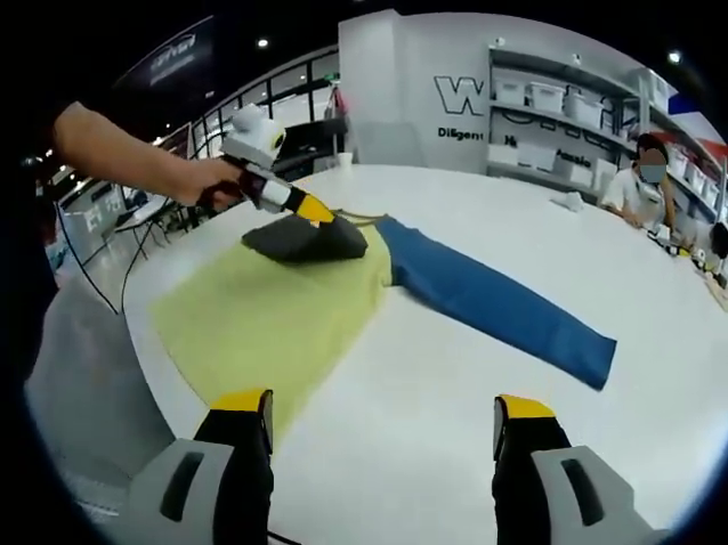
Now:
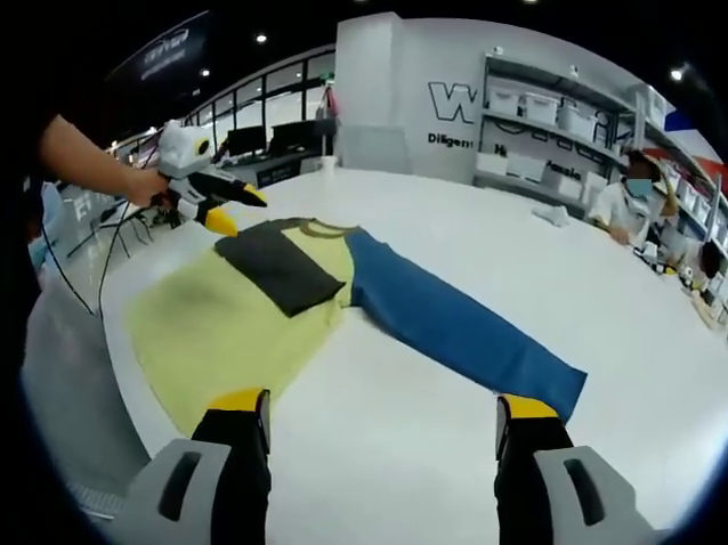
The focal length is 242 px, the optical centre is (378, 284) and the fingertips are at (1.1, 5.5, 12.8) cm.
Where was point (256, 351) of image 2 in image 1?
[298, 334]
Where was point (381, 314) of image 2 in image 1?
[423, 291]
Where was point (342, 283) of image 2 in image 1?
[381, 265]
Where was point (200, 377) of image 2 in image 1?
[236, 366]
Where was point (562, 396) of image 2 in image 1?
[597, 361]
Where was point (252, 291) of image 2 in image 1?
[288, 278]
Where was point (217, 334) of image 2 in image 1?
[254, 321]
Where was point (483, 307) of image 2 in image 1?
[516, 283]
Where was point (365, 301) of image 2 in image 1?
[406, 280]
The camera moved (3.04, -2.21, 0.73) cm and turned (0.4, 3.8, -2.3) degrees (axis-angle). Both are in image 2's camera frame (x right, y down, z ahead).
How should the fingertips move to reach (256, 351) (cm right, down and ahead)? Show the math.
Match in image 1: (298, 334)
Lens distortion: too large to triangulate
Depth by eye ≈ 22.7 cm
Right of the camera ≈ -13.0 cm
Down from the camera ≈ 7.2 cm
Offset = (right, down, depth) - fingertips = (-13.0, 7.2, 22.7) - (1.1, 5.5, 12.8) = (-14.1, 1.7, 9.9) cm
Between the fingers? no
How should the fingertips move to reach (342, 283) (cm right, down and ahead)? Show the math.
Match in image 1: (381, 265)
Lens distortion: small
Corrected for the turn = (381, 265) rotated by (-0.4, -3.8, 2.3) degrees = (366, 266)
Disparity in x = 366 - 342 = 24 px
Pixels from centre = 366 - 378 = -12 px
Depth = (focal length · move right - pixels from centre · move ahead) / disparity = (242 · 3.04 - (-12) · 0.73) / 24 = (735.68 - (-8.76)) / 24 = 744.44 / 24 = 31.0 cm
Right of the camera = (x - centre x) · depth / focal length = (342 - 378) · 31.0 / 242 = -4.6 cm
Down from the camera = (y - centre y) · depth / focal length = (283 - 284) · 31.0 / 242 = -0.1 cm
Offset = (right, down, depth) - fingertips = (-4.6, -0.1, 31.0) - (1.1, 5.5, 12.8) = (-5.7, -5.6, 18.2) cm
Between the fingers? no
